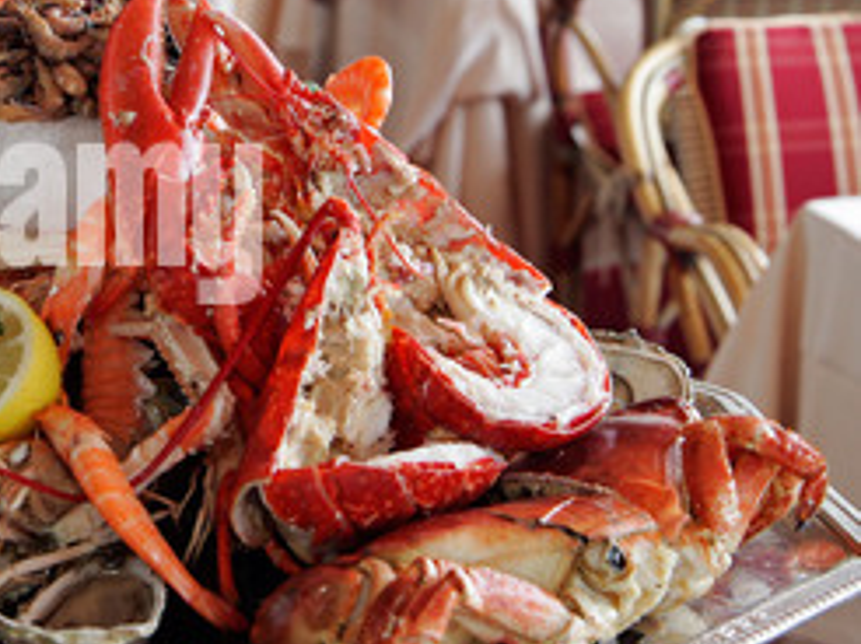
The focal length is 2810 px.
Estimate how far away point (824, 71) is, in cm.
245.2
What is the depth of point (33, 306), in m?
1.139
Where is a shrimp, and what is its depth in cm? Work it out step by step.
Location: (127, 512)
Endpoints: (47, 411), (236, 631)
Apparent span = √((236 − 47)² + (631 − 411)²) = 290 px
Real span ≈ 11.1 cm
Depth = focal length × real span ÷ apparent span = 2810 × 11.1 ÷ 290 = 107.6 cm
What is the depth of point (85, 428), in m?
1.089
